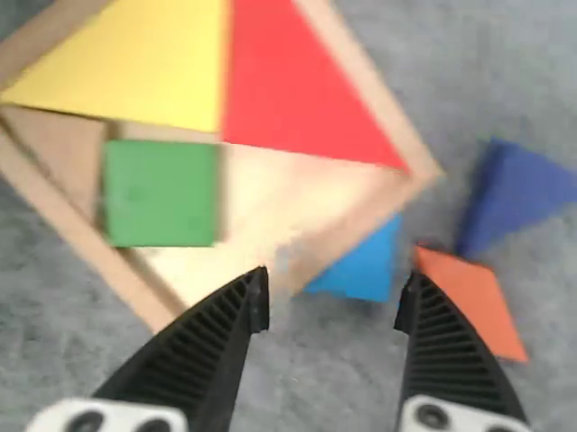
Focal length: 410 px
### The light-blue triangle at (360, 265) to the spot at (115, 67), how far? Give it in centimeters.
10.9 cm

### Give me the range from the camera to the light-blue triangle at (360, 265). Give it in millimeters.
156 mm

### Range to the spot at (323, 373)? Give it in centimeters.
17.1 cm

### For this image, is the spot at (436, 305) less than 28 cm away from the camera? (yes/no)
yes

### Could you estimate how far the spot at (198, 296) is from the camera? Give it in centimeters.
15.7 cm

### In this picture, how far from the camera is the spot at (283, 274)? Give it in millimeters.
154 mm

